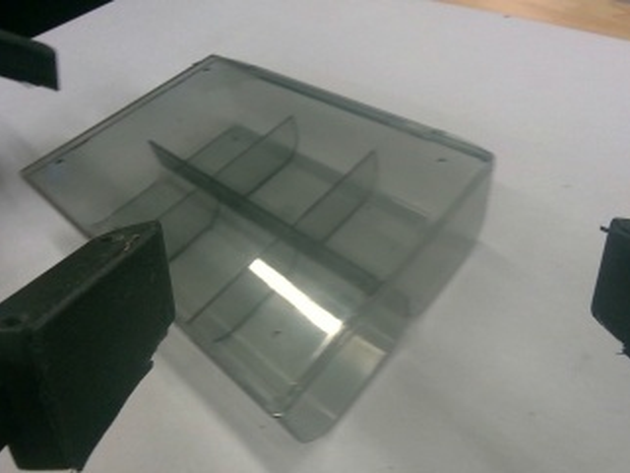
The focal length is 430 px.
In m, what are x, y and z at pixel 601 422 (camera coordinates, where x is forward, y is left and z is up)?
(0.138, -0.098, -0.064)

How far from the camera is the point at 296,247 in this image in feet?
0.68

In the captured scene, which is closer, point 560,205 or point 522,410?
point 522,410

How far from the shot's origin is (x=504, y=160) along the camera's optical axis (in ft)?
0.74

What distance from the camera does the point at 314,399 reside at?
5.23 inches

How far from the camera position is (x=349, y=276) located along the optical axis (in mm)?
193

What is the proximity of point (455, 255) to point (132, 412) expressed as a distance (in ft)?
0.48

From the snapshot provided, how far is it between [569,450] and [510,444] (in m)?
0.02

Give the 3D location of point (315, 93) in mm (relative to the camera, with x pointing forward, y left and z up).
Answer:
(219, -1, 73)

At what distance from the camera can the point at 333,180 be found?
0.784ft

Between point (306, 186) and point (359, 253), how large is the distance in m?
0.06

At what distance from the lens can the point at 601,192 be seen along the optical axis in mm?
199

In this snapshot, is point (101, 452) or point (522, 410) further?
point (101, 452)

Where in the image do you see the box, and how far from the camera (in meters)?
(272, 219), 0.204 meters

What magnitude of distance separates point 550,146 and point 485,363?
13.4 cm

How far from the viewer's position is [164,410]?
17.4 centimetres

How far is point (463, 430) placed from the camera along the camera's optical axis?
146 millimetres

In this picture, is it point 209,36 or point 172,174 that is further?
point 209,36
